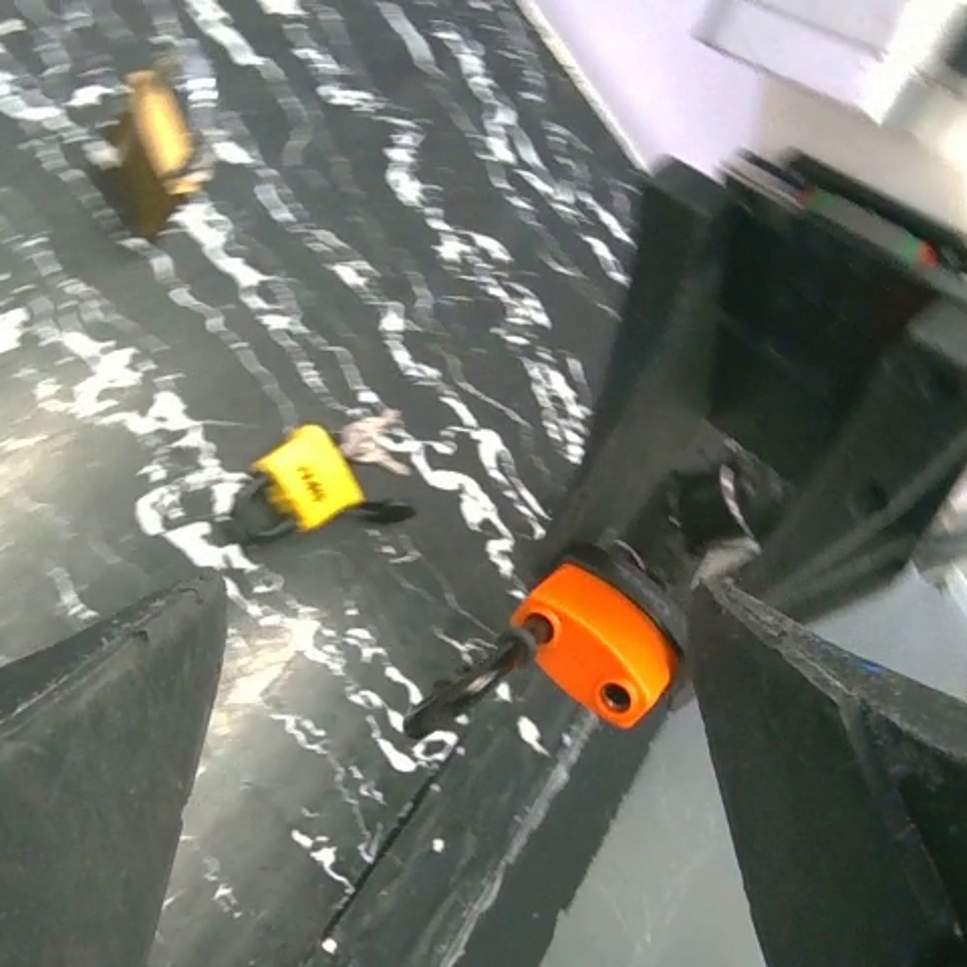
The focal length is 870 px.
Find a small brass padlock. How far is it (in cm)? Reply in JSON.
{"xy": [152, 140], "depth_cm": 42.5}
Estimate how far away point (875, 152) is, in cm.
18.3
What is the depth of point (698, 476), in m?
0.27
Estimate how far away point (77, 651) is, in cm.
10.3
